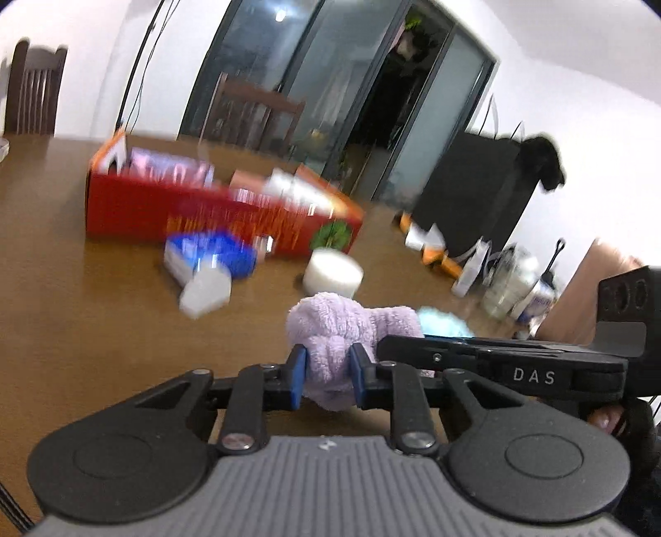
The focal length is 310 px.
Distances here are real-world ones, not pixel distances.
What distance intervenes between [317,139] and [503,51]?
2.14 meters

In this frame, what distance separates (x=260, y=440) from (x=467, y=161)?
795 millimetres

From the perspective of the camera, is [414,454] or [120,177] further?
[120,177]

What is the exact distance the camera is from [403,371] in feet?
0.32

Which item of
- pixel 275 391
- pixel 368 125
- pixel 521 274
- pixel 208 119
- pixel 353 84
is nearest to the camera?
pixel 275 391

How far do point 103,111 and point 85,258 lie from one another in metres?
1.80

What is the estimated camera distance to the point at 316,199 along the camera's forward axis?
14.01 inches

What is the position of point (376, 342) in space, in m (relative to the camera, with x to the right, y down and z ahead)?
(0.025, 0.035, 0.160)

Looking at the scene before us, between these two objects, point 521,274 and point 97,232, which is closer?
point 97,232

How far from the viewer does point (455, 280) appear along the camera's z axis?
0.52 metres

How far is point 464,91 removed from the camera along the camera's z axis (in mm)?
2304

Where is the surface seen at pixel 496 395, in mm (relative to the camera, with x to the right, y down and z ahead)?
(50, 36, 78)

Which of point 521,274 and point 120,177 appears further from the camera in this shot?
point 521,274

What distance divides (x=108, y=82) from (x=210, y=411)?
79.58 inches

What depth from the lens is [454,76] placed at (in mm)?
2181

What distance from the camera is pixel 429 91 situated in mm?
2198

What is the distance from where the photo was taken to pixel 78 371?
0.13 metres

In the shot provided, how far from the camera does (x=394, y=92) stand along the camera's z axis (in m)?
2.24

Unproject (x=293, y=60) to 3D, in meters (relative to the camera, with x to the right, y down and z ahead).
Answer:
(-0.237, -1.437, 1.701)

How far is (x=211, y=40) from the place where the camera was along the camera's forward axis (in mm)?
1354

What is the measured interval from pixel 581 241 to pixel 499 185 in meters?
2.17

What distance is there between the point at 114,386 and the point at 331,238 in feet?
0.96

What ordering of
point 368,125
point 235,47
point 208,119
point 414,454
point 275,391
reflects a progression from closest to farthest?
point 414,454 → point 275,391 → point 208,119 → point 235,47 → point 368,125
